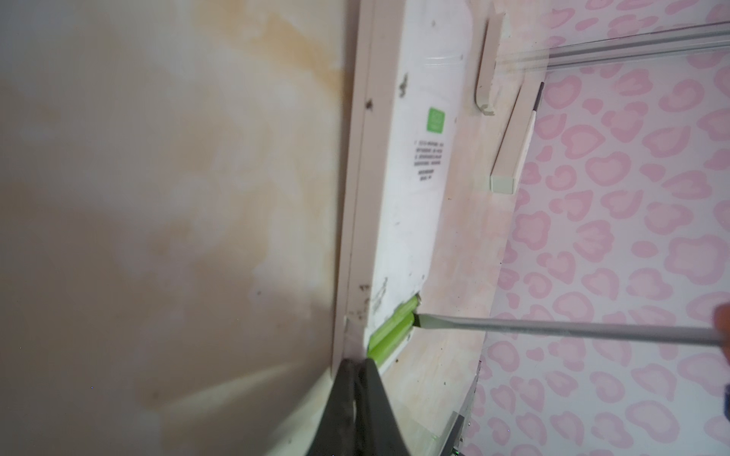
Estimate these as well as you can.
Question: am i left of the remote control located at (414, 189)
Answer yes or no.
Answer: Yes.

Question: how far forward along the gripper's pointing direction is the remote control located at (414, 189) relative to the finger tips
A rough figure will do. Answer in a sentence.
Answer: Along the tool axis, the remote control located at (414, 189) sits beyond the tool tip by 2 centimetres.

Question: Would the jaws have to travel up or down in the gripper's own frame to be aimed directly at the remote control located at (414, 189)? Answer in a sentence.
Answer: In the gripper's own frame, the vertical direction toward the remote control located at (414, 189) is up.

